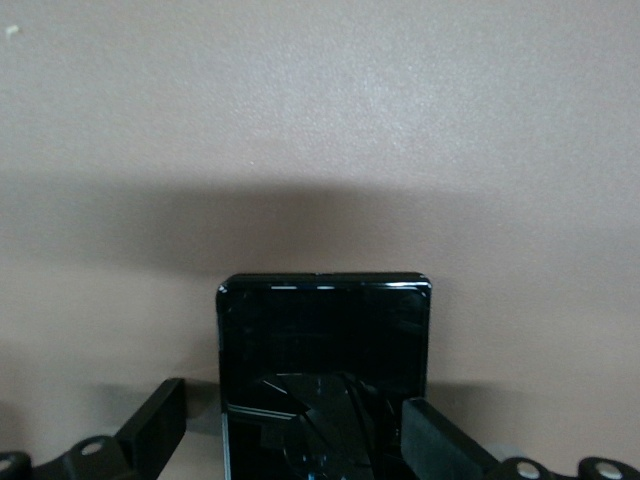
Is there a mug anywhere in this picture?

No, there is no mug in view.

I'd like the distance from the camera to the spot at column 448, row 345.

about 5.5 inches

Could you estimate how far the phone at column 325, row 331 is from the camera?

about 5.0 inches

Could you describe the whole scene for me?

A glossy black rectangular object with rounded corners, which looks like a phone, sits between two black gripper fingers at the bottom of the view. Behind it is a plain greyish-beige surface with soft shadows across it. Light and dark reflections show on the object's shiny face.

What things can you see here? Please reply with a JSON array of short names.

["glossy black rectangular object", "left black gripper finger", "right black gripper finger", "plain greyish-beige surface"]

